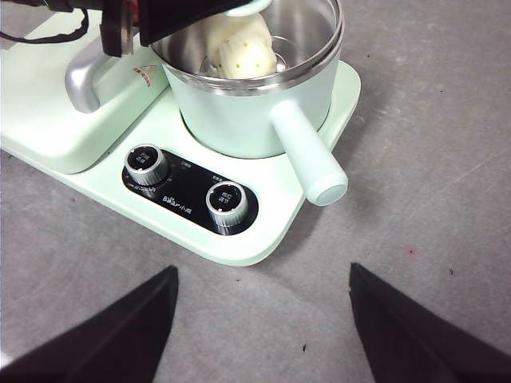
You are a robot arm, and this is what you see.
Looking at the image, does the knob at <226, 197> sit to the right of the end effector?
No
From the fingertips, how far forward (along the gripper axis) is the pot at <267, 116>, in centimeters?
Approximately 18.4 centimeters
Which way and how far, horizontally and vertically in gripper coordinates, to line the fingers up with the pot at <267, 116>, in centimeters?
0.4 centimeters right, 2.4 centimeters up
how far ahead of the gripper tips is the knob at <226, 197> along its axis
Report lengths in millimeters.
Approximately 167 millimeters
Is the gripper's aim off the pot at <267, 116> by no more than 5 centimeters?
Yes
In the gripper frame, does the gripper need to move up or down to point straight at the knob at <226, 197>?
Down
